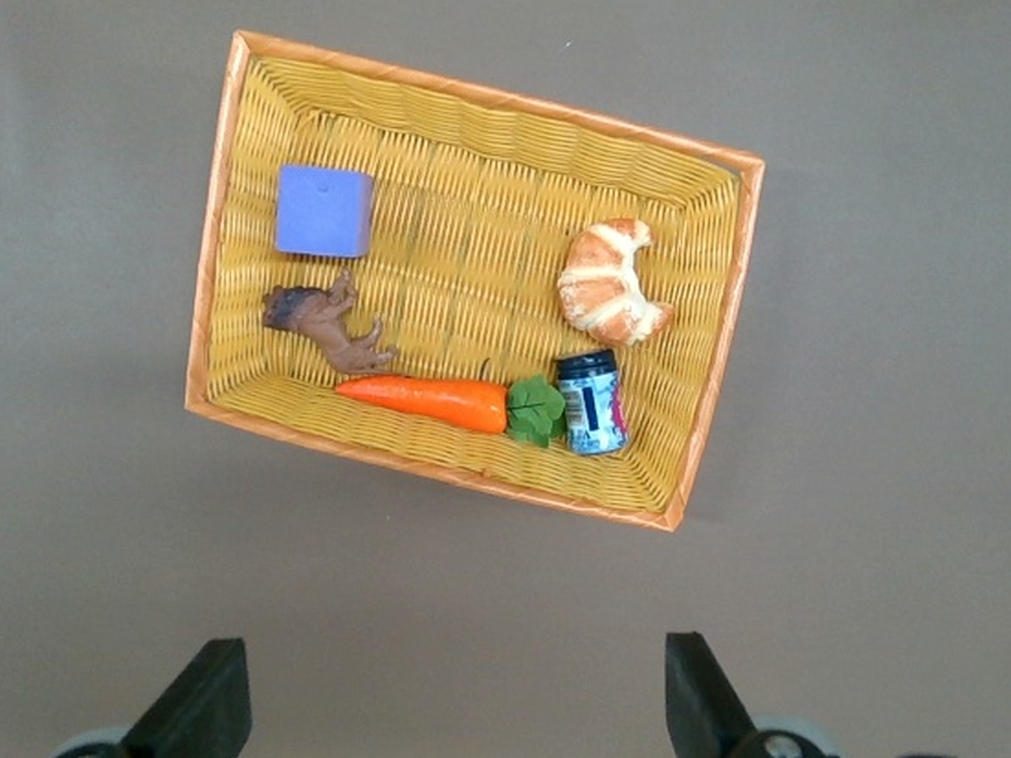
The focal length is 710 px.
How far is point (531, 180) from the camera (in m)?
0.565
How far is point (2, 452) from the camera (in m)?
0.606
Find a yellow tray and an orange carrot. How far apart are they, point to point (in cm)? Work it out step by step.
Yellow tray: at (488, 177), depth: about 56.5 cm
Orange carrot: at (463, 402), depth: about 56.3 cm
Gap in the image plane: about 18.1 cm
Depth gap = 56.5 - 56.3 = 0.2 cm
Straight-line distance = sqrt(gap in the image plane^2 + depth gap^2) = sqrt(18.1^2 + 0.2^2) = 18.1 cm
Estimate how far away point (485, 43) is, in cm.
55.5
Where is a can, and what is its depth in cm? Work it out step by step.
Position in the image: (586, 379)
Edges: (584, 355), (600, 452)
Size in pixels = sqrt((600 - 584)^2 + (452 - 355)^2) = 98 px
Physical size: about 7.6 cm
Depth = focal length * physical size / size in pixels = 710 * 7.6 / 98 = 55.1 cm
